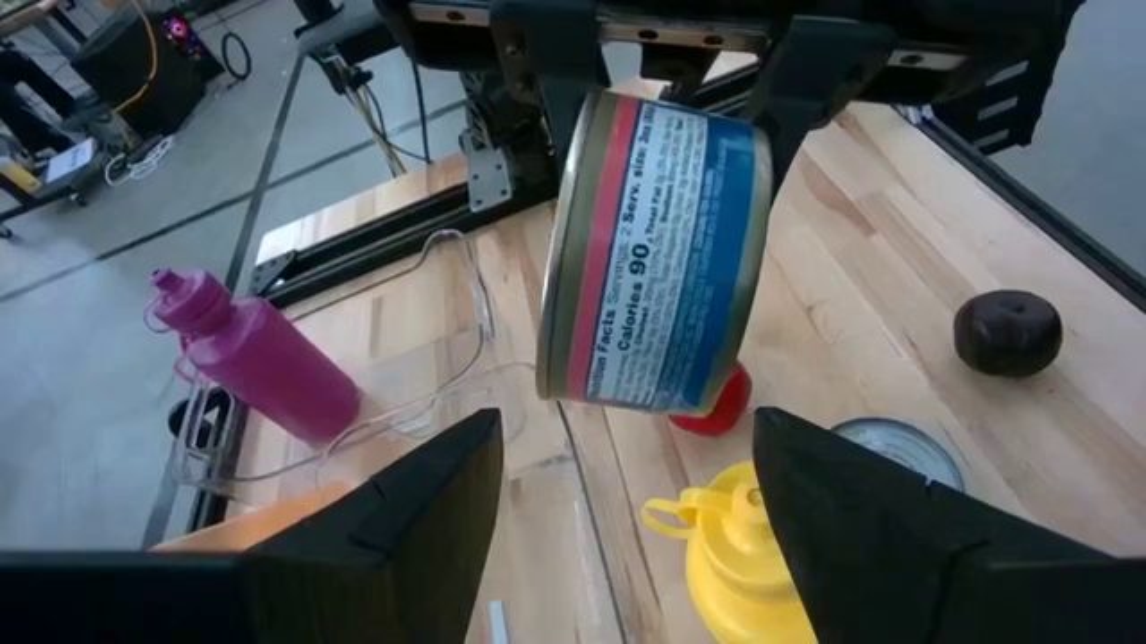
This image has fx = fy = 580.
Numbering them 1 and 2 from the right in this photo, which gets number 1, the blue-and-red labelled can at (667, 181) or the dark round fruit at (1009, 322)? The dark round fruit.
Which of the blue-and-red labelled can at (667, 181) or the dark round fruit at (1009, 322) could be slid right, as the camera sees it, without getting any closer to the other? The dark round fruit.
